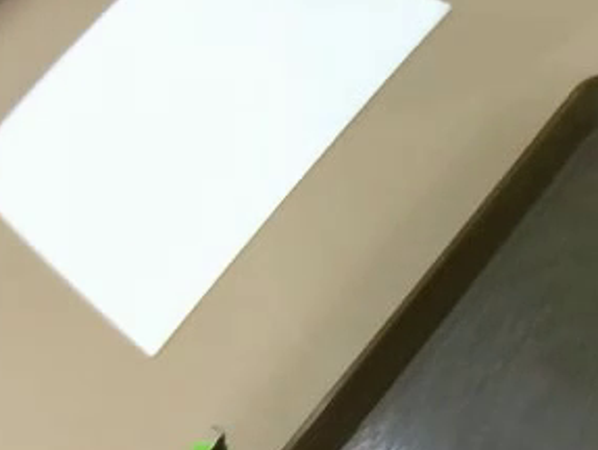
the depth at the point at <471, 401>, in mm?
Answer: 382 millimetres.
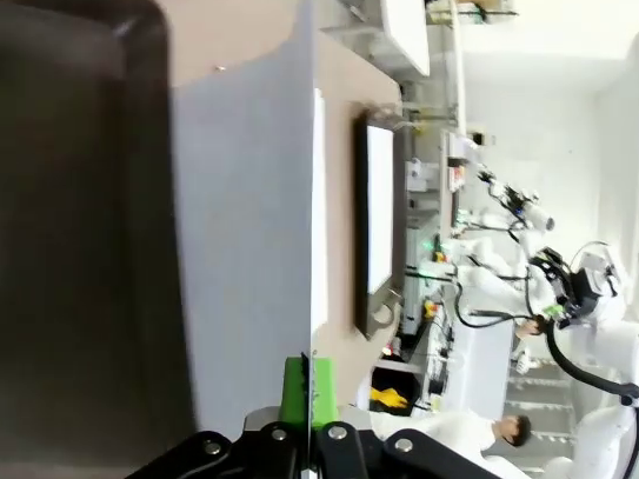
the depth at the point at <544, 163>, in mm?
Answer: 4787 millimetres.
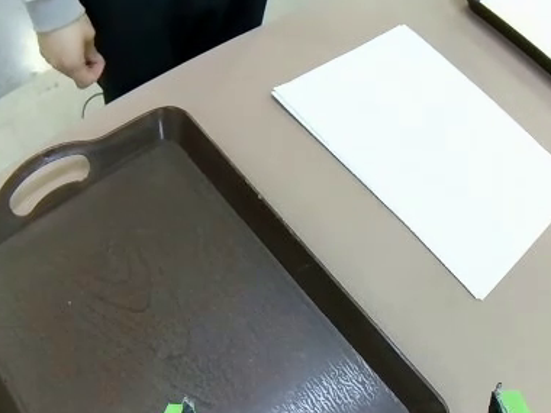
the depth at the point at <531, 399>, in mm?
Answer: 403 millimetres.
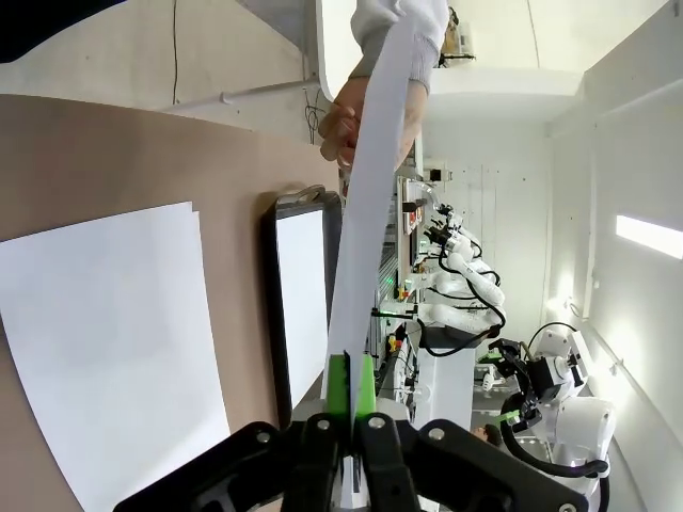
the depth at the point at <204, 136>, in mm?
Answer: 361 millimetres.
